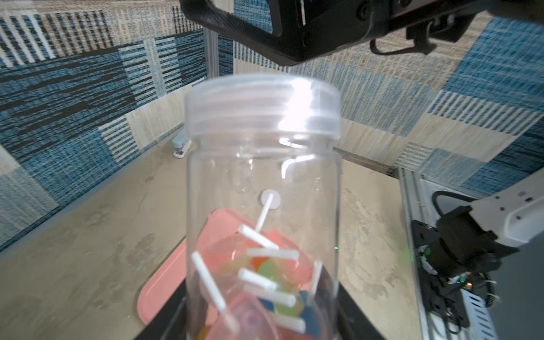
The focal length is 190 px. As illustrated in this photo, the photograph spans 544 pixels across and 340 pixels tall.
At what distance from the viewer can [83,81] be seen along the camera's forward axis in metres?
0.394

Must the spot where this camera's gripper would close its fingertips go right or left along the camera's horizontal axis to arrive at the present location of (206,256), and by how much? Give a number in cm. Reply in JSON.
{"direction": "left", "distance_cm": 1.8}

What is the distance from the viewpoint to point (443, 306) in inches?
13.64

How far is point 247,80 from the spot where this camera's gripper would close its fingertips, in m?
0.084

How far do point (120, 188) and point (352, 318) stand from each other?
547 millimetres

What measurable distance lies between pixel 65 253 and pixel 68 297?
0.081 m

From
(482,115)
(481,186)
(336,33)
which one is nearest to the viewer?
(336,33)

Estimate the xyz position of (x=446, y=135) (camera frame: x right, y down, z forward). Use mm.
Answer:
(506, -75, 523)

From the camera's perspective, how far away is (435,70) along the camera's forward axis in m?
0.454

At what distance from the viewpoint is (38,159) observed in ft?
1.217

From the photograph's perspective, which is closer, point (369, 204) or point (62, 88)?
point (62, 88)

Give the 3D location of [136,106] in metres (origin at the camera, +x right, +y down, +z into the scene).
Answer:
(-0.342, -0.149, 0.517)

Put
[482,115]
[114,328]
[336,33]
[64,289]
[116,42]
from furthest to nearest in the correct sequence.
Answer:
[482,115], [116,42], [64,289], [114,328], [336,33]

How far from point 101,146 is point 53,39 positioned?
215 millimetres

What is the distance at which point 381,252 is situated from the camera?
0.415 m

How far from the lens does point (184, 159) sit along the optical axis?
1.806ft

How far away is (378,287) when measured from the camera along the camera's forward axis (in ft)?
1.201

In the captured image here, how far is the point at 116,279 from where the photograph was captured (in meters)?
0.330

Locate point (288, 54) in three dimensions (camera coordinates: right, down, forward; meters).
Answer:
(0.016, -0.066, 0.121)

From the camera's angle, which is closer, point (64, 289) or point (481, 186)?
point (64, 289)

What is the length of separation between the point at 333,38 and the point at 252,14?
0.573m

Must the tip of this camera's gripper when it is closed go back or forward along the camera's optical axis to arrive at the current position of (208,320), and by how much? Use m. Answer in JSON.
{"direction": "back", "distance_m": 0.036}

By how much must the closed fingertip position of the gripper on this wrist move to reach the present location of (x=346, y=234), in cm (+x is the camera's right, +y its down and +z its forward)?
(19.1, 10.0, 34.2)

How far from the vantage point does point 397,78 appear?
1.615ft

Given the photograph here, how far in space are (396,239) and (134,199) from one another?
61.7 centimetres

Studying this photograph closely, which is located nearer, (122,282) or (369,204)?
(122,282)

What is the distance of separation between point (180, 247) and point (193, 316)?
0.355 meters
